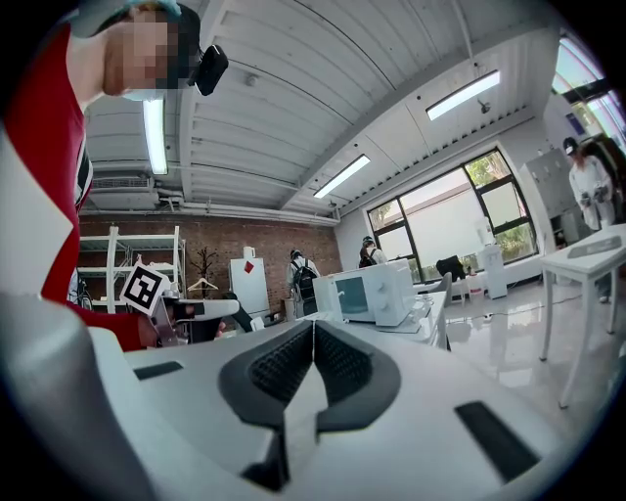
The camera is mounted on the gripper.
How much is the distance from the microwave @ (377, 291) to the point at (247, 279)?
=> About 200 centimetres
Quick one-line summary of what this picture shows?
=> A fisheye wrist-camera view of a bright indoor workspace with several people, a white microwave-like appliance on a table, and dark gripper fingers in the foreground.
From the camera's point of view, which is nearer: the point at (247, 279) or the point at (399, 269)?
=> The point at (399, 269)
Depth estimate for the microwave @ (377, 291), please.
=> About 52 centimetres
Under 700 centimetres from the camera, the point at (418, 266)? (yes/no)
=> Yes
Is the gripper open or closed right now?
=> The gripper looks closed, with its finger tips together.
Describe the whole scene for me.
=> It's a large room with a white ceiling, strip lights, a brick wall at the back and big windows to the right. Someone in red is close to the camera on the left, and other people are standing further back and on the right. White tables, shelving and a boxy white appliance are spread around the room.
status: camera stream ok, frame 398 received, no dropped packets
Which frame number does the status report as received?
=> Frame 398 was received.
